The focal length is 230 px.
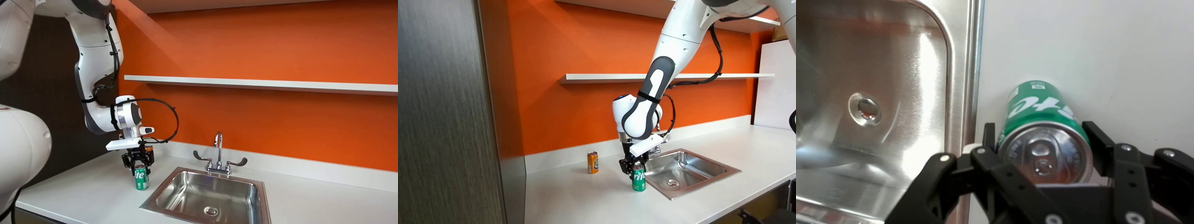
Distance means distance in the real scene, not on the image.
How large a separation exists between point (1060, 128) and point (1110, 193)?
44 millimetres

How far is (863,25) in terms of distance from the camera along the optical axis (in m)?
0.353

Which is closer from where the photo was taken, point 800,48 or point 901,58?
point 901,58

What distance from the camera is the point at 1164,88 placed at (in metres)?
0.202

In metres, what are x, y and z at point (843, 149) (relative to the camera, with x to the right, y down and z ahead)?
(-0.300, 0.072, 0.449)

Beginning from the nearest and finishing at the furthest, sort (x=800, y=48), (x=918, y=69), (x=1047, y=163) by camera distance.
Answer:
1. (x=1047, y=163)
2. (x=918, y=69)
3. (x=800, y=48)

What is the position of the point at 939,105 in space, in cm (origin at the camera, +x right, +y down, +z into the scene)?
(-9.2, -1.3, 37.0)

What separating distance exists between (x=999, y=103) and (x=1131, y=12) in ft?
0.462

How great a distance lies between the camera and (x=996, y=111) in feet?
0.798

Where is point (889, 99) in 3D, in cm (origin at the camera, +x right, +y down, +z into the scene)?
(-18.4, -2.3, 39.4)

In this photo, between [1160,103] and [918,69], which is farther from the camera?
[918,69]

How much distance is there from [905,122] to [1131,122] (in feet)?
1.123

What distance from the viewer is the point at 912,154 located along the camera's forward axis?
416mm

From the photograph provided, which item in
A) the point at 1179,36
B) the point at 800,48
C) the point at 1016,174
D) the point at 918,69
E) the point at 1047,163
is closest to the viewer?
the point at 1016,174

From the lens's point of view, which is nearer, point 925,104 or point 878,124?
point 925,104

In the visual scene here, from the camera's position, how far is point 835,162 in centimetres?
44.4

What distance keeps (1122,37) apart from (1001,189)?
0.178 meters

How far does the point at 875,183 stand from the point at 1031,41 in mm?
368

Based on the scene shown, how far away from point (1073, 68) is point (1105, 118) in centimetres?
5.8

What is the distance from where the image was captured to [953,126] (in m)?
0.258

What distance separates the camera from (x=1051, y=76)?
219mm

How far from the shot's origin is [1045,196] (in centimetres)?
8.0

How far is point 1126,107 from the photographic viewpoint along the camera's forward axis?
0.701 ft
